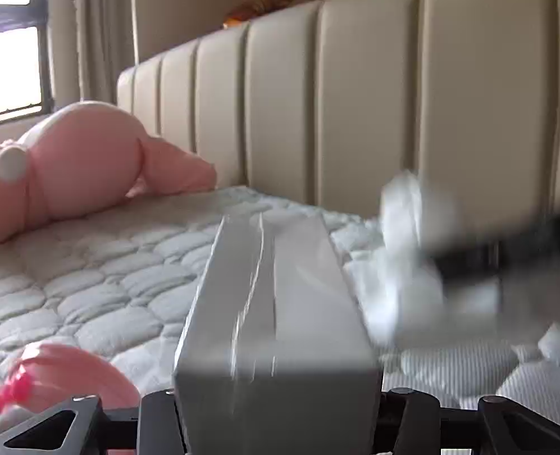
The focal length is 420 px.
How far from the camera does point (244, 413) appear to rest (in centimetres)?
6.1

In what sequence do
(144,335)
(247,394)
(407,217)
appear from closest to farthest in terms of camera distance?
(247,394) → (407,217) → (144,335)

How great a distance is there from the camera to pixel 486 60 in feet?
1.394

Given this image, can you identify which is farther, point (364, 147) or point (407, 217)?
point (364, 147)

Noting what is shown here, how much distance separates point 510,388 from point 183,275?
0.320m

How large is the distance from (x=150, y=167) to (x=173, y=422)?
2.314 feet

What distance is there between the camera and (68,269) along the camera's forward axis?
46.2 cm

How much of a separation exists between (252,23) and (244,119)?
0.648ft

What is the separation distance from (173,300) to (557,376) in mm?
318

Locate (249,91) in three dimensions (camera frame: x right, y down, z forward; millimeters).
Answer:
(-57, -256, 764)

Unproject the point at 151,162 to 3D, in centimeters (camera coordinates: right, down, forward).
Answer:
(-23.1, -12.1, 73.1)

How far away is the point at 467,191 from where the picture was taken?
47.9 cm

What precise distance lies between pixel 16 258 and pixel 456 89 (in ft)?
2.086

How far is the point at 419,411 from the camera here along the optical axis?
8.2cm

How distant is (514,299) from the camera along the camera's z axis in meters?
0.151

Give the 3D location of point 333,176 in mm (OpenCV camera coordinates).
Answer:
(83, -80, 644)

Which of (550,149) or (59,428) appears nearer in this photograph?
(59,428)

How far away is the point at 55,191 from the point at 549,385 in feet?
2.311

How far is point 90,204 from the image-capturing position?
2.241 ft

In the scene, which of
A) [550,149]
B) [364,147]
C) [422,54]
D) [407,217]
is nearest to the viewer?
[407,217]

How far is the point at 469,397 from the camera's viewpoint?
8.46 inches

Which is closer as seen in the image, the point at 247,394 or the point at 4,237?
the point at 247,394

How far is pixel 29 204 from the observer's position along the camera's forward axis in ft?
1.987
